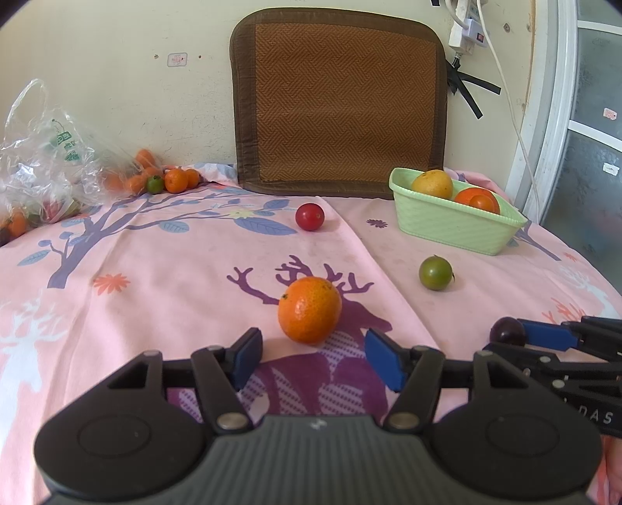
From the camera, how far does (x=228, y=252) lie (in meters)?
0.25

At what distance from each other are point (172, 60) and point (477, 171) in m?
0.66

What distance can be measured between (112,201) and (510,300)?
495 mm

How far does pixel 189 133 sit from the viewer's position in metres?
0.42

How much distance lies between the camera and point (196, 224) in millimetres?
287

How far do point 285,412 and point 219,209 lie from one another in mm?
270

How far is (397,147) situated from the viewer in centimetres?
48.9

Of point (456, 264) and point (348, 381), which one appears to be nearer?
point (348, 381)

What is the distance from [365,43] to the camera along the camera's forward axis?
14.65 inches

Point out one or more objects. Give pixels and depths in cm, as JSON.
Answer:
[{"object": "round orange citrus fruit", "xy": [310, 310], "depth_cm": 15.1}]

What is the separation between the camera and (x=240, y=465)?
4.4 centimetres

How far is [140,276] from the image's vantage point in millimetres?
201

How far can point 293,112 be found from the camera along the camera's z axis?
1.398ft

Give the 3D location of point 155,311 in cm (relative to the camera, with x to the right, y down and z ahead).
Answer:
(-10.9, 2.9, 17.1)

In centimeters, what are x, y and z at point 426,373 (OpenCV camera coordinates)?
(3.4, 3.3, 8.3)

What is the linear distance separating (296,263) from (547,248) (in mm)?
409

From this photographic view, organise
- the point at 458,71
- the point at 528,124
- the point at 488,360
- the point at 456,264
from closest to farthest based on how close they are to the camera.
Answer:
the point at 488,360
the point at 456,264
the point at 458,71
the point at 528,124

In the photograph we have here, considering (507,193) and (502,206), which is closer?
(502,206)
